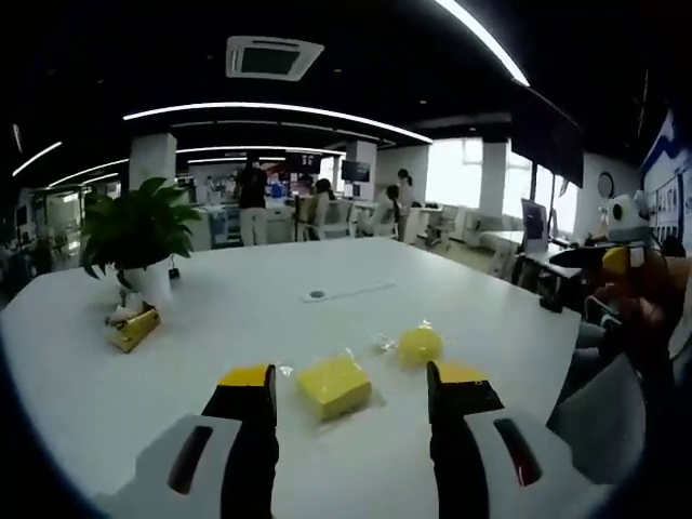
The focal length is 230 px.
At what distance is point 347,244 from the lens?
116.8 centimetres

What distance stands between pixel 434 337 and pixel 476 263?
383.5 cm

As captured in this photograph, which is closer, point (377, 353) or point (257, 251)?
point (377, 353)

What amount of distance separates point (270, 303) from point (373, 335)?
272 mm

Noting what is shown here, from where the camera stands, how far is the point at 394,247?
1187 mm

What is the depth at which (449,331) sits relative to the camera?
47.1cm

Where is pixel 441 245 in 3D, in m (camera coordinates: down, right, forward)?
(-0.289, 1.959, 4.651)

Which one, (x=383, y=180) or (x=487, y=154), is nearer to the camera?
(x=487, y=154)

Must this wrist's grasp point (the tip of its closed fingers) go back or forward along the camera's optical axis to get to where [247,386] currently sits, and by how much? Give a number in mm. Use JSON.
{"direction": "back", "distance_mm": 42}

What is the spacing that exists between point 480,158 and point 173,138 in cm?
732.6

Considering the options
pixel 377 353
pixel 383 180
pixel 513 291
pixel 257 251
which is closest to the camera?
pixel 377 353

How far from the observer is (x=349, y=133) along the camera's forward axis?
18.599ft

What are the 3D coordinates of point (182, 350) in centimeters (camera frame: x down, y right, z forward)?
(17.5, -32.2, 32.5)

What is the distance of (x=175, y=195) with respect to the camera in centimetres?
45.2

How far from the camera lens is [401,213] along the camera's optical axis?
3.716m

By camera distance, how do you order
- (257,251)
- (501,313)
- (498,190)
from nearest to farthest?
(501,313), (257,251), (498,190)

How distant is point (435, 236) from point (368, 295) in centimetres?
448.8

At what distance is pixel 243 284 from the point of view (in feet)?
2.087

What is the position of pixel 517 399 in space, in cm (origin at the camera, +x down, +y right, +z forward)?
(23.5, 28.0, 25.2)

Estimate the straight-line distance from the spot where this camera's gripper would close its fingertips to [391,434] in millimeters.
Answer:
215

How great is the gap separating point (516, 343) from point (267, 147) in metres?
6.854

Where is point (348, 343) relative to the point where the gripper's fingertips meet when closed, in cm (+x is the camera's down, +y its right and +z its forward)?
(11.3, -0.1, 30.3)

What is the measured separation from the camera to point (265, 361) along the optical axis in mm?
352

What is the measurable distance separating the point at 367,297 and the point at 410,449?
1.432ft

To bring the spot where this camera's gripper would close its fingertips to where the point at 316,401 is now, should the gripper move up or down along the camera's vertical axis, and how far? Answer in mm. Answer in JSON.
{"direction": "down", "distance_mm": 132}

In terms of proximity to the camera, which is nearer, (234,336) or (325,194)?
(234,336)

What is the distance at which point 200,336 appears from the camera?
37.9 cm
